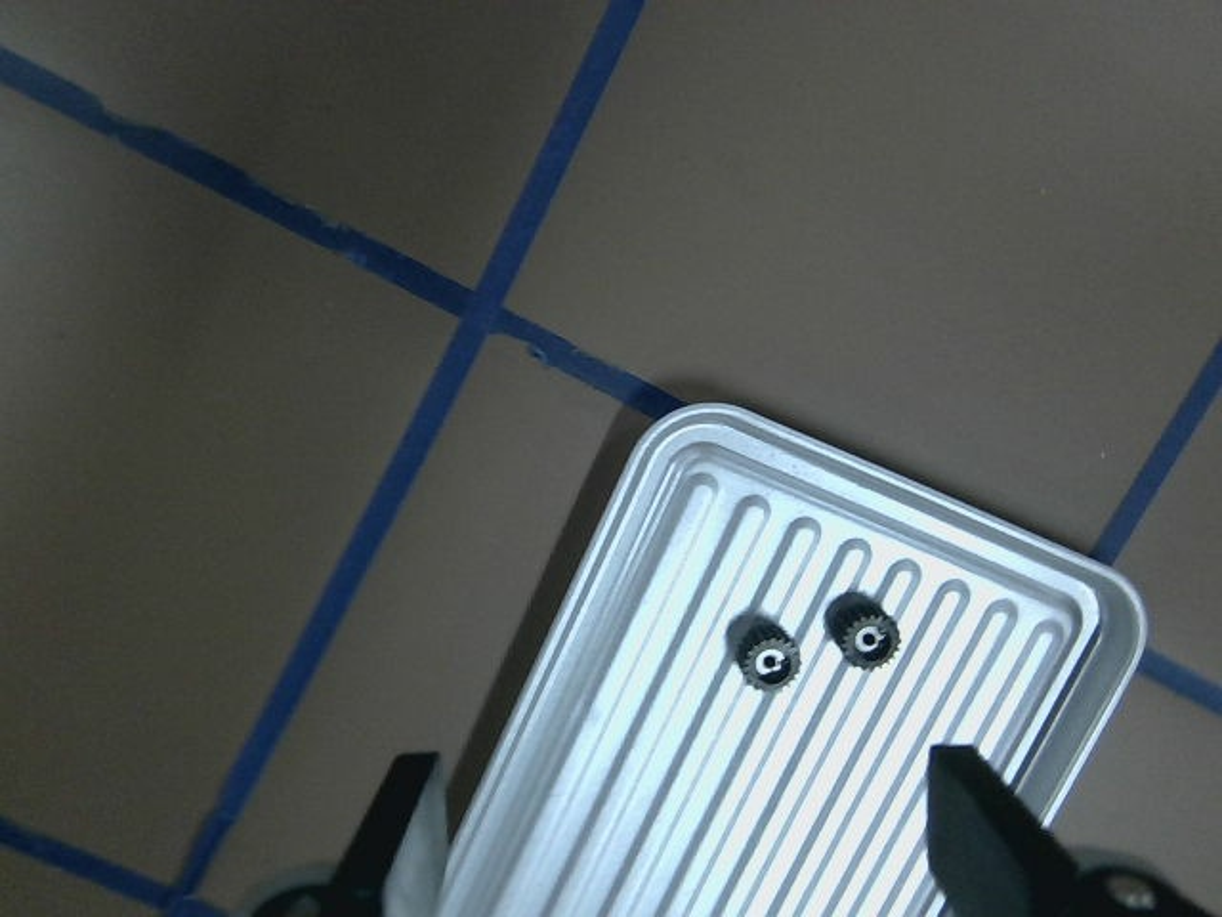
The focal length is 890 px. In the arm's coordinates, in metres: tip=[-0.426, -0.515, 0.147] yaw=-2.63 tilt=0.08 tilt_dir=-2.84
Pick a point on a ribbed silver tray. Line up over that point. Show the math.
Ribbed silver tray: pixel (652, 784)
Spot straight below the gripper: (615, 571)
Error right in the image: about 0.012 m
Error up in the image: about -0.080 m
Image right, in the arm's axes = (cos(yaw), sin(yaw)) = (cos(-2.63), sin(-2.63)) = (-0.872, -0.490)
Image up, in the arm's axes = (-sin(yaw), cos(yaw)) = (0.490, -0.872)
Move = error right * image right + error up * image up = 0.012 * (-0.872, -0.490) + (-0.080) * (0.490, -0.872) = (-0.050, 0.064) m
Target = tip + move = (-0.426, -0.515) + (-0.050, 0.064) = (-0.476, -0.451) m
Distance to move = sqrt((-0.050)^2 + 0.064^2) = 0.081 m
Lined up to begin with (within 0.02 m)? 0.081 >= 0.02, so no
